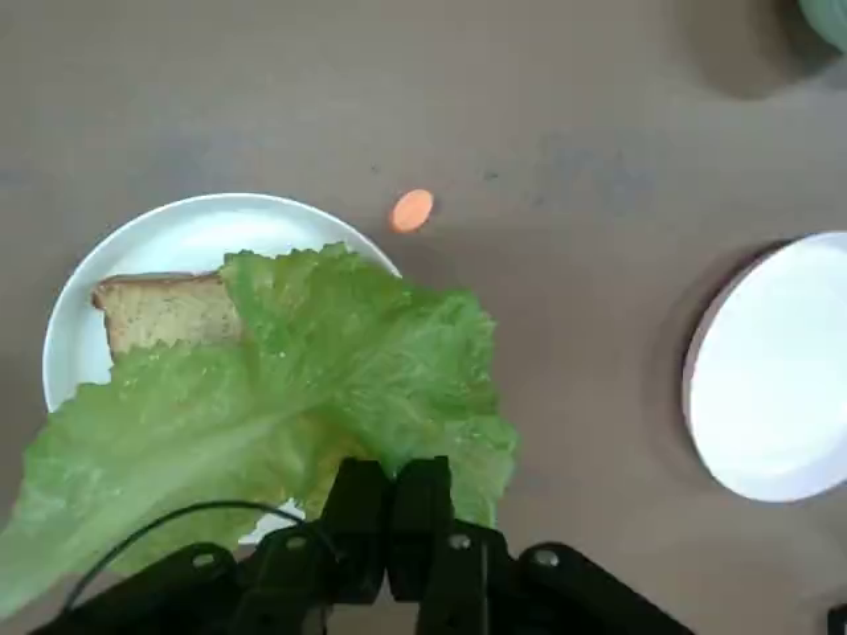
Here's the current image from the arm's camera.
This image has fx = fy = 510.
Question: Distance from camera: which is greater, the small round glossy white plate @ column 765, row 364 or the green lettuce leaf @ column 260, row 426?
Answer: The small round glossy white plate

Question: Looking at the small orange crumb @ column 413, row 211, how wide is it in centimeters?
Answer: 1.8 centimeters

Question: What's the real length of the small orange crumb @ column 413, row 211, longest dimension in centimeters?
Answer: 2.8 centimeters

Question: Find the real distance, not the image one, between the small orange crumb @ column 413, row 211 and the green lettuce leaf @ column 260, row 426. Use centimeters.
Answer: 16.0 centimeters

